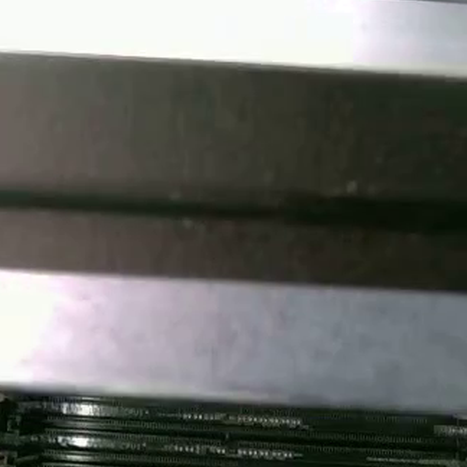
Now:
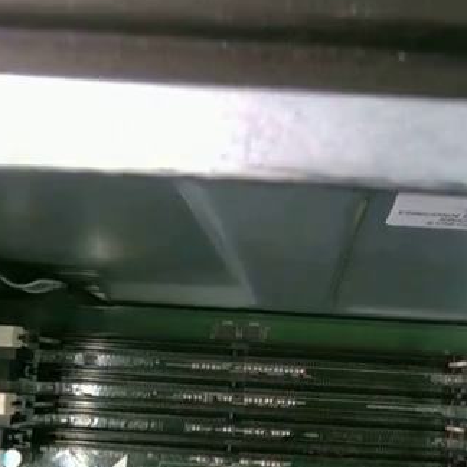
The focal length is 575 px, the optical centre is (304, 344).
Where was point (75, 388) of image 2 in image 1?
[61, 439]
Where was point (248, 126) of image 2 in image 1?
[217, 331]
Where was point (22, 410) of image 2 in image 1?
[4, 466]
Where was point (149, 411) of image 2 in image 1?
[138, 465]
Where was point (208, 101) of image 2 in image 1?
[165, 300]
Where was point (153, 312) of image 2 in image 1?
hidden
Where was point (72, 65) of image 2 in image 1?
out of view
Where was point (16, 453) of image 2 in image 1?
out of view
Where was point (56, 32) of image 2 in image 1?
out of view
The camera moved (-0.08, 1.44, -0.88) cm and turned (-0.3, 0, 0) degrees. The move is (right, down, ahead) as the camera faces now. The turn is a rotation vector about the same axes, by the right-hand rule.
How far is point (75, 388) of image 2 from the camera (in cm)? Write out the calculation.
Same point in image 1: (61, 439)
Lens distortion: small
Corrected for the turn = (61, 439) rotated by (0.3, 0, 0) degrees = (61, 436)
Shift in y = 436 − 388 = 48 px
Pixels from centre = 436 − 344 = 92 px
Depth = (focal length × move down − pixels from centre × move ahead) / shift = (575 × 1.44 − 92 × (-0.88)) / 48 = (828 − (-80.96)) / 48 = 908.96 / 48 = 18.9 cm
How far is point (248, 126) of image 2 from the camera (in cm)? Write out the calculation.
Same point in image 1: (217, 331)
Lens distortion: small
Corrected for the turn = (217, 331) rotated by (0.3, 0, 0) degrees = (217, 328)
Shift in y = 328 − 126 = 202 px
Pixels from centre = 328 − 344 = -16 px
Depth = (focal length × move down − pixels from centre × move ahead) / shift = (575 × 1.44 − (-16) × (-0.88)) / 202 = (828 − 14.08) / 202 = 813.92 / 202 = 4.0 cm
